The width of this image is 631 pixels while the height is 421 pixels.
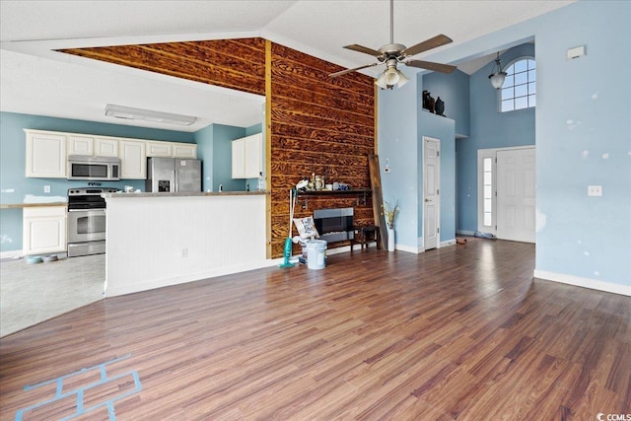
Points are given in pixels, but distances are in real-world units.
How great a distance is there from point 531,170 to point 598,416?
20.7 feet

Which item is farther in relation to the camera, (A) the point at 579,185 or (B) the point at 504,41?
(B) the point at 504,41

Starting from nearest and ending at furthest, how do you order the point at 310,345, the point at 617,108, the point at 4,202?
the point at 310,345 → the point at 617,108 → the point at 4,202

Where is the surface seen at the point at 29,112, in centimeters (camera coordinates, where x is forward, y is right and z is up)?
(573, -536, 183)

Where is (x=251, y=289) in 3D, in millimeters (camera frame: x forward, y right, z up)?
(3518, -730, -905)

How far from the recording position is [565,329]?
245 cm

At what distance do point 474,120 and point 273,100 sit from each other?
18.0 ft

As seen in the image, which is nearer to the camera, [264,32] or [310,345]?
[310,345]

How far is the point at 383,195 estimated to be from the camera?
6102 millimetres

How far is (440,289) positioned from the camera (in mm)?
3463

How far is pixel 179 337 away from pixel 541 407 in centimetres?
235

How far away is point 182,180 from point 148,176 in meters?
0.72

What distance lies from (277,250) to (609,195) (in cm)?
412

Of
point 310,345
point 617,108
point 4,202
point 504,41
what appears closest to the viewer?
point 310,345

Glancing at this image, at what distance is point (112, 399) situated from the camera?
1654mm

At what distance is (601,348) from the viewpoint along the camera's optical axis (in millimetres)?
2158

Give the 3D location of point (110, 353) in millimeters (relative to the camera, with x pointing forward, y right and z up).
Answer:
(2145, -1432, -1001)

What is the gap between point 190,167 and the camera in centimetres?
725

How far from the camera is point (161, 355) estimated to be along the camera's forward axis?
2113 mm

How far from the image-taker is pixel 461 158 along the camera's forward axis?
786 centimetres

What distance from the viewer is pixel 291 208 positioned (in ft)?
15.8

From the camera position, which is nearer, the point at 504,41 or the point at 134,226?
the point at 134,226

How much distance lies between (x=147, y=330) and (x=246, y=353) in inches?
38.1
